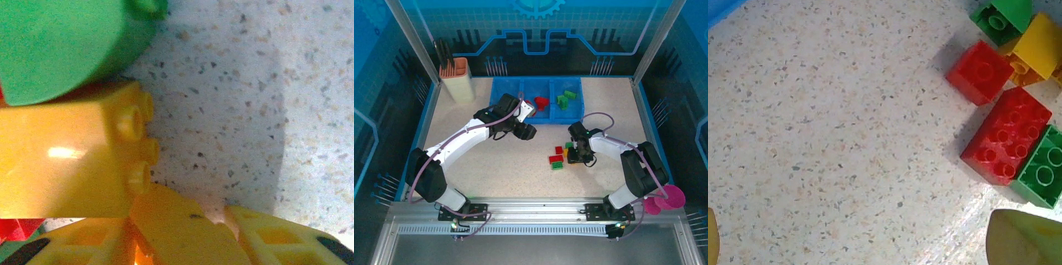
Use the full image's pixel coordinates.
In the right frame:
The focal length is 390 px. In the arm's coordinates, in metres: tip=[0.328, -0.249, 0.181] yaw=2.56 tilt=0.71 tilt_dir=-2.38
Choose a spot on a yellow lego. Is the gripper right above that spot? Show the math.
Yellow lego: pixel (1041, 44)
Spot straight below the gripper: (803, 194)
Error right in the image ≈ 0.159 m
Error up in the image ≈ 0.101 m
Image right, in the arm's axes = (cos(yaw), sin(yaw)) = (cos(2.56), sin(2.56)) = (-0.836, 0.549)
Image up, in the arm's axes = (-sin(yaw), cos(yaw)) = (-0.549, -0.836)
Move = error right × image right + error up × image up = 0.159 × (-0.836, 0.549) + 0.101 × (-0.549, -0.836) = (-0.188, 0.003) m
New position = tip + move = (0.328, -0.249) + (-0.188, 0.003) = (0.140, -0.246) m
Distance to move = √((-0.188)² + 0.003²) = 0.188 m
Lined up (within 0.02 m)? 0.188 ≥ 0.02, so no
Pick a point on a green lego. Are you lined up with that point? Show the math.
Green lego: pixel (1014, 8)
Spot straight below the gripper: (803, 194)
Error right in the image ≈ 0.140 m
Error up in the image ≈ 0.126 m
Image right, in the arm's axes = (cos(yaw), sin(yaw)) = (cos(2.56), sin(2.56)) = (-0.836, 0.549)
Image up, in the arm's axes = (-sin(yaw), cos(yaw)) = (-0.549, -0.836)
Move = error right × image right + error up × image up = 0.140 × (-0.836, 0.549) + 0.126 × (-0.549, -0.836) = (-0.186, -0.028) m
New position = tip + move = (0.328, -0.249) + (-0.186, -0.028) = (0.142, -0.277) m
Distance to move = √((-0.186)² + (-0.028)²) = 0.188 m
Lined up (within 0.02 m)? 0.188 ≥ 0.02, so no
